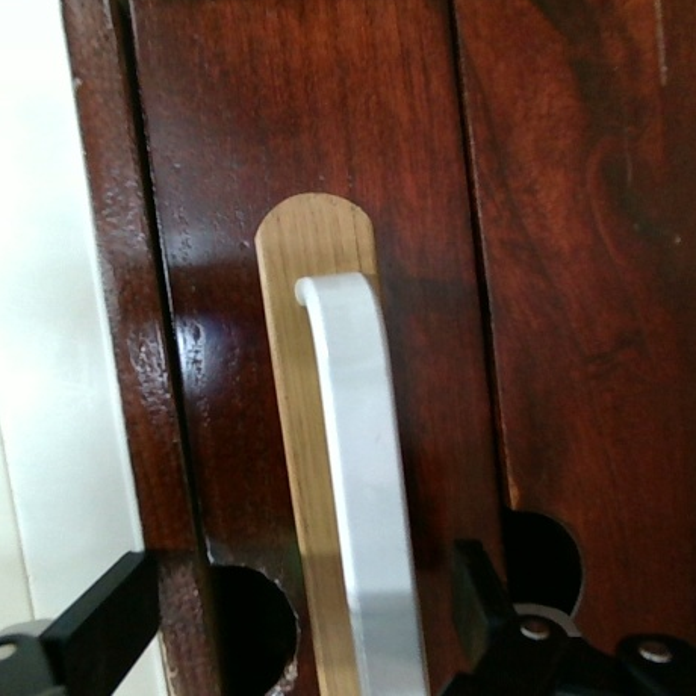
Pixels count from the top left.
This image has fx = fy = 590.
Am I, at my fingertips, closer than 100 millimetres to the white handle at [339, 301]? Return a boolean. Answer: True
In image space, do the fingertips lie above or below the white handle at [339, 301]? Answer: Below
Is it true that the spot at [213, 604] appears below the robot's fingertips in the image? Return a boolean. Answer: True
